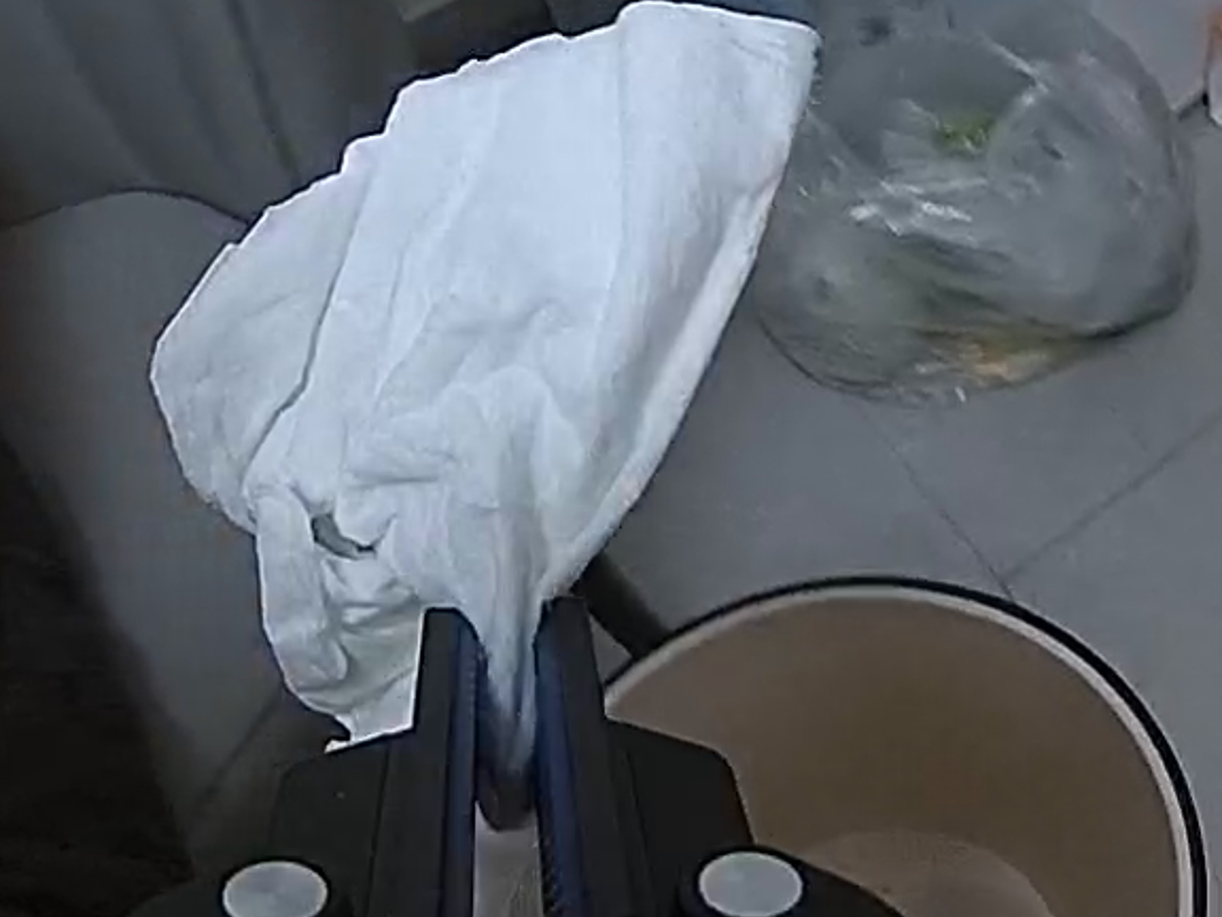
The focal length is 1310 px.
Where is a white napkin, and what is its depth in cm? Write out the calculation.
Position in the image: (433, 374)
Endpoints: (288, 677), (572, 39)
Size in pixels = sqrt((572 - 288)^2 + (677 - 39)^2) = 698 px
Actual size ≈ 7.6 cm
Distance from the camera = focal length * actual size / size in pixels = 1310 * 7.6 / 698 = 14.3 cm
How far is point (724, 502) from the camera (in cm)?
95.7
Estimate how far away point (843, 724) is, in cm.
51.1
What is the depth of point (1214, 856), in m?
0.664
